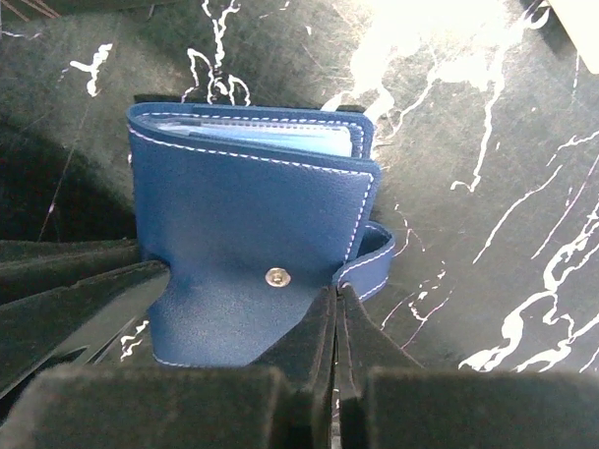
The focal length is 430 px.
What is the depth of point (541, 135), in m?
0.16
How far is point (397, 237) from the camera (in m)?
0.18
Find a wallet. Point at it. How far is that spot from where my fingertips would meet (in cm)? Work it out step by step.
Where the fingertips would meet: pixel (336, 295), depth ≈ 14.9 cm
Wallet: pixel (256, 177), depth ≈ 13.1 cm
Ahead = object depth - fingertip depth = 13.1 - 14.9 = -1.8 cm
Right of the fingertips ≈ -2.4 cm
Down from the fingertips ≈ -3.8 cm
Distance = sqrt(ahead^2 + right^2 + down^2) = sqrt((-1.8)^2 + (-2.4)^2 + (-3.8)^2) = 4.8 cm
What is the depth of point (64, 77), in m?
0.12
